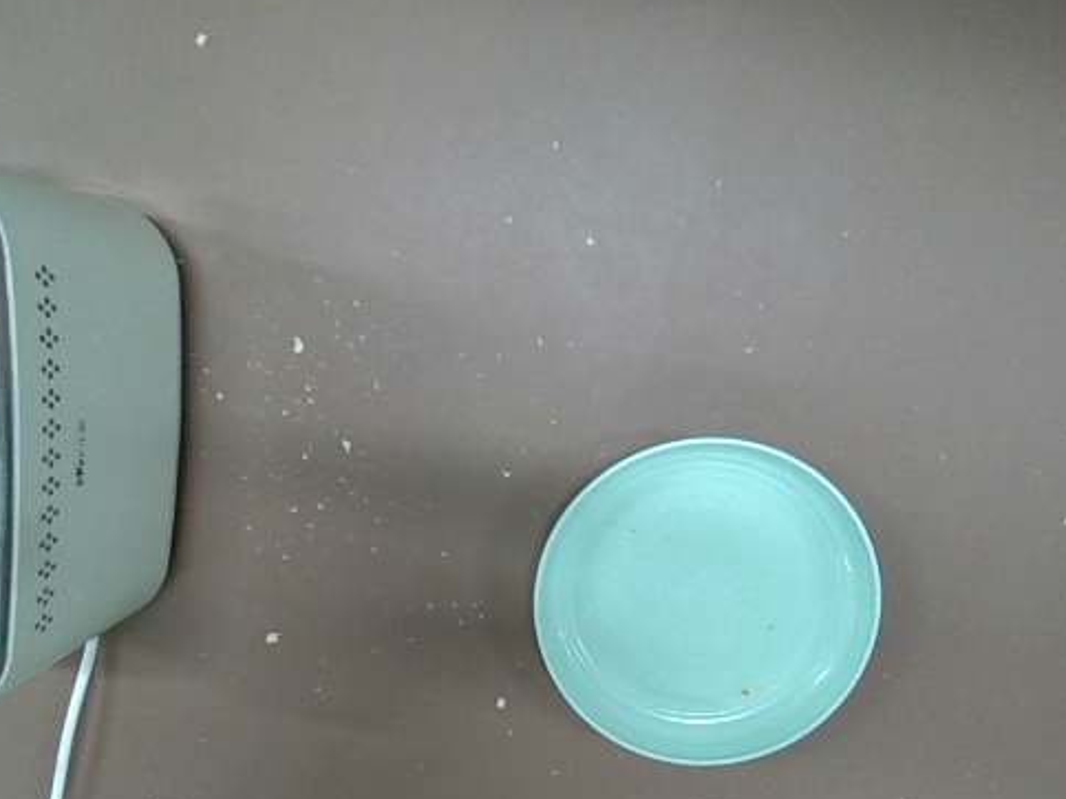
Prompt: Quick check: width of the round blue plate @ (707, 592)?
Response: 20.0 centimeters

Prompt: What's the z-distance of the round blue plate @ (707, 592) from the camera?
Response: 51.5 centimeters

